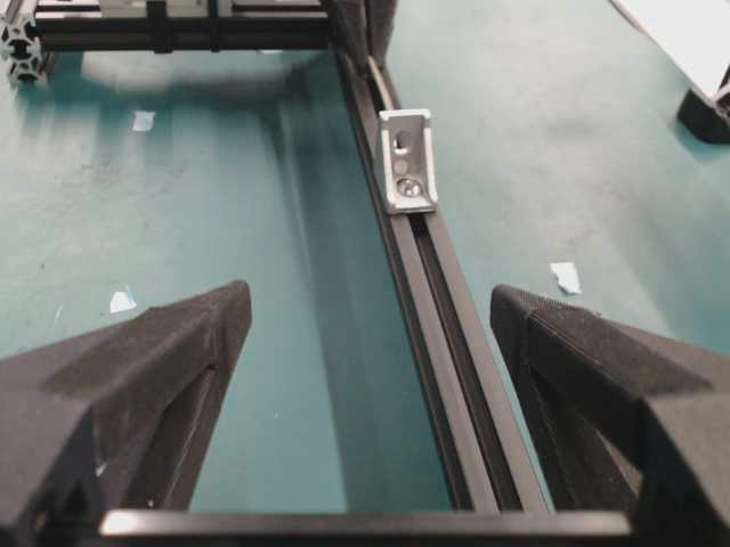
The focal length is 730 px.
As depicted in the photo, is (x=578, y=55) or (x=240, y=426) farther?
(x=578, y=55)

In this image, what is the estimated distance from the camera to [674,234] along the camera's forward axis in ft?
1.04

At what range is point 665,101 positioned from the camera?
401 mm

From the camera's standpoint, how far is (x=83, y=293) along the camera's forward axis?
268mm

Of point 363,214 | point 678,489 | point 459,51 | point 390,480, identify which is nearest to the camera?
point 678,489

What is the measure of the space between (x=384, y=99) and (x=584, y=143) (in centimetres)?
11.8

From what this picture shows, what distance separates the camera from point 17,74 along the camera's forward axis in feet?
1.20

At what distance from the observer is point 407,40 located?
435mm

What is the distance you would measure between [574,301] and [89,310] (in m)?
0.18

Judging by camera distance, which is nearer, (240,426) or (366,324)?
(240,426)

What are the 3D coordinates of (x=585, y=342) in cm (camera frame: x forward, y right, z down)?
(11.4, 3.7, 1.2)

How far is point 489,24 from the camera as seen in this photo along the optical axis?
45.8 cm

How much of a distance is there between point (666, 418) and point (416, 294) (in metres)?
0.14

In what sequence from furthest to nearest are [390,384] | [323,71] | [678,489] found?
[323,71]
[390,384]
[678,489]

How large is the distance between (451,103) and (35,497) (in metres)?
0.33

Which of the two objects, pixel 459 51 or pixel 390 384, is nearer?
pixel 390 384

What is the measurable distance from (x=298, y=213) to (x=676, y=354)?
8.56 inches

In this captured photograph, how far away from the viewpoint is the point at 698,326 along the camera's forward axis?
277 mm

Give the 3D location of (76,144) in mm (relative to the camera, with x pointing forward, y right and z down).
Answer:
(336, -128, -58)

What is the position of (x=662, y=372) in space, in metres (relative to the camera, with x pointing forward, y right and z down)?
(0.099, 0.042, 0.014)

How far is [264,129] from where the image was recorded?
353 mm

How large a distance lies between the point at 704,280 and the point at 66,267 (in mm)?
254

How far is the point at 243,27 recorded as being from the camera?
1.189ft
